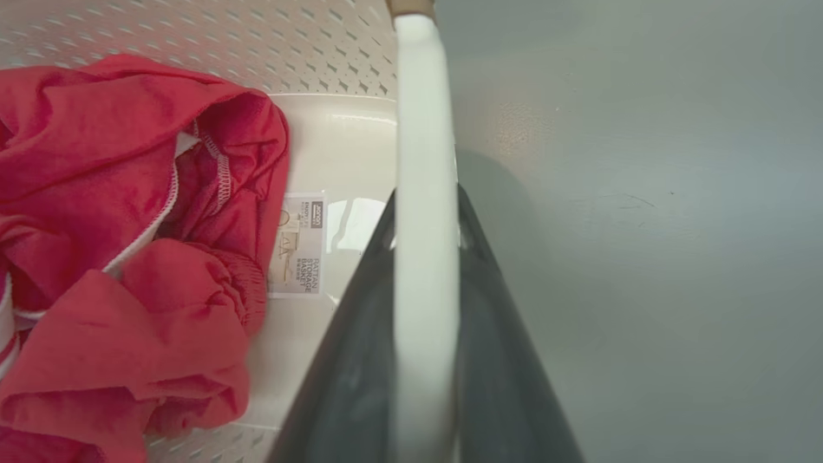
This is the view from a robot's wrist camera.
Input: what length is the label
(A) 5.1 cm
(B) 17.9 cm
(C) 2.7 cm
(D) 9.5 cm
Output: A
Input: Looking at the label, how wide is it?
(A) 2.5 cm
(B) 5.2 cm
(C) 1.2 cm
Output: A
